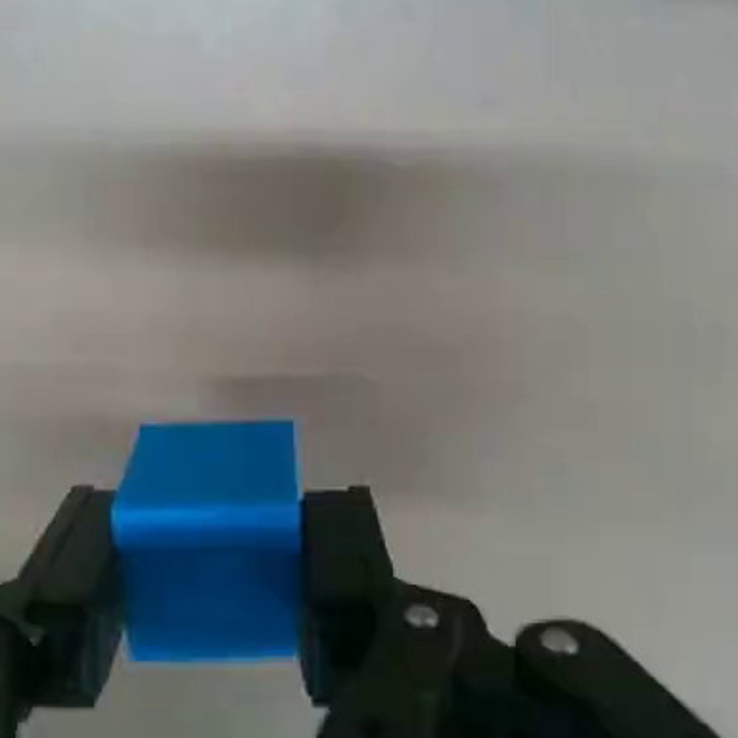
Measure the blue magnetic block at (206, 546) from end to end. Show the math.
True size: about 4.4 cm
Endpoints: (202, 424), (210, 660)
Size in the image = sqrt((210 - 202)^2 + (660 - 424)^2) = 236 px
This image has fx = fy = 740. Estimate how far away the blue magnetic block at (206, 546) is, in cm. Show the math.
Depth = focal length * true size / size in the image = 740 * 4.4 / 236 = 13.8 cm
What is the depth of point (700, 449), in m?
0.228
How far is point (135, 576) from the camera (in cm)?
12.6
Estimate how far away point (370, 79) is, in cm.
19.7
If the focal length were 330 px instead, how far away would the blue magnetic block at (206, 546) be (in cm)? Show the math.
Depth = focal length * true size / size in the image = 330 * 4.4 / 236 = 6.2 cm
